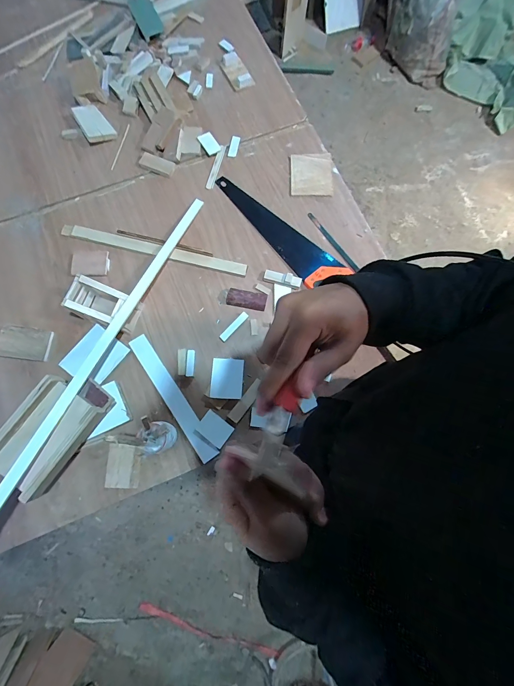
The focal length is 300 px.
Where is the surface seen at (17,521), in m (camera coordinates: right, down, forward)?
(-0.525, 0.391, 0.660)

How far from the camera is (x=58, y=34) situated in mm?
1035

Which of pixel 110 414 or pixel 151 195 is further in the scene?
pixel 151 195

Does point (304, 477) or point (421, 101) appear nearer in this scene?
point (304, 477)

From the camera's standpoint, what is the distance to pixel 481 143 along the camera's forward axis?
69.42 inches

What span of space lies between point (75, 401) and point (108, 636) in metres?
1.233

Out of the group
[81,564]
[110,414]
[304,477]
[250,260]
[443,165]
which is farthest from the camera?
[443,165]

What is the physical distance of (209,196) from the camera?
0.838 metres

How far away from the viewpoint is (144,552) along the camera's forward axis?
130.1 cm

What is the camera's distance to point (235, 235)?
806 millimetres

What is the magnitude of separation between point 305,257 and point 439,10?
2068 mm

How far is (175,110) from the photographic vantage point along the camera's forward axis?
0.888 m

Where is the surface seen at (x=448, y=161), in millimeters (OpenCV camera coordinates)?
(1108, -1047, 1741)

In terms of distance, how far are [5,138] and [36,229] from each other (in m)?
0.347

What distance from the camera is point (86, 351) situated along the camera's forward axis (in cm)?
72.1

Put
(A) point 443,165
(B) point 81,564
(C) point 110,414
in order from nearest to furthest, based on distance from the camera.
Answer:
(C) point 110,414, (B) point 81,564, (A) point 443,165

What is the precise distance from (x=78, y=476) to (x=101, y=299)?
0.419 metres

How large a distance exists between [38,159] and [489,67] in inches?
102.35

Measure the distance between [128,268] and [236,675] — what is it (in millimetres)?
1601

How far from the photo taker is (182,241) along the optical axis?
78.6cm

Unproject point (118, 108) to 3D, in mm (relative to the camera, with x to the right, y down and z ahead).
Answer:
(-427, -721, 925)

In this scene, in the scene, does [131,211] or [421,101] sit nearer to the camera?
[131,211]

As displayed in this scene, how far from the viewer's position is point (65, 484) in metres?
0.663
